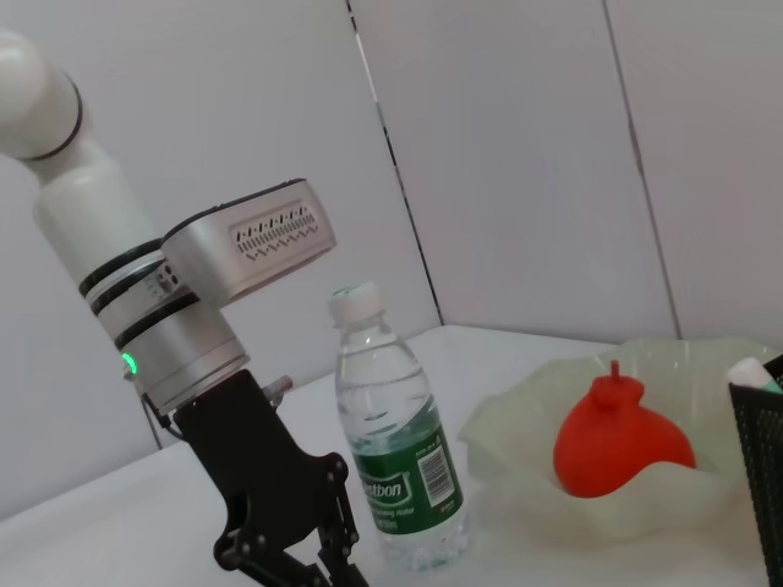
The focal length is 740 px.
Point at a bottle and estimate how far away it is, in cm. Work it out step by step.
Position in the image: (389, 418)
Edge pixels: (348, 441), (437, 412)
Apparent span = √((437 − 348)² + (441 − 412)²) = 94 px
Actual span ≈ 5.8 cm
Depth = focal length × actual span ÷ apparent span = 740 × 5.8 ÷ 94 = 45.7 cm
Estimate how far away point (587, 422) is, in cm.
46.9
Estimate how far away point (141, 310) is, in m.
0.37
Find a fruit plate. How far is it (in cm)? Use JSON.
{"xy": [509, 433], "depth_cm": 53.2}
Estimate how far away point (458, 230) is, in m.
0.94
